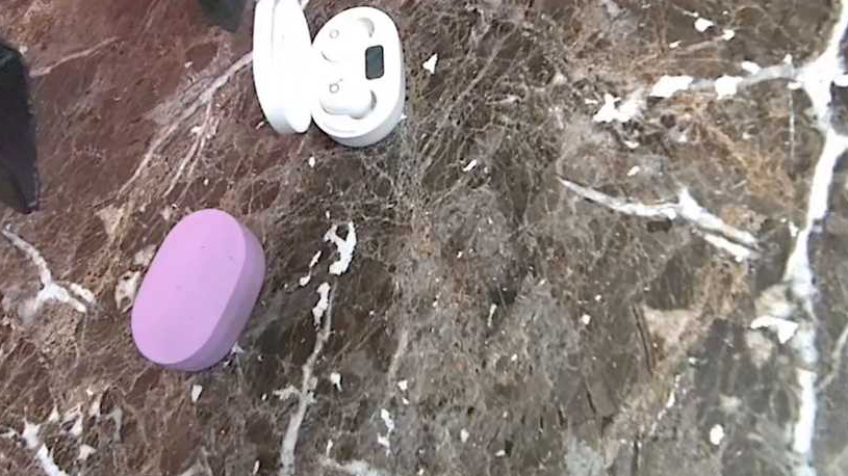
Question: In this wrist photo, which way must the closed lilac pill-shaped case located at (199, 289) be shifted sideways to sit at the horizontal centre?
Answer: right

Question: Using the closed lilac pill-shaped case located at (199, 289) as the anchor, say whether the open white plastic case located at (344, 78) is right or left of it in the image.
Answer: right

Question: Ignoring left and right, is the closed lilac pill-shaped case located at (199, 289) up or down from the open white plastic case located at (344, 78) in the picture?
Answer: down

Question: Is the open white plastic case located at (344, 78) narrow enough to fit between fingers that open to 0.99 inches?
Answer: no

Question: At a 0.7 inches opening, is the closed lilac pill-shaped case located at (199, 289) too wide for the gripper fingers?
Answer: yes

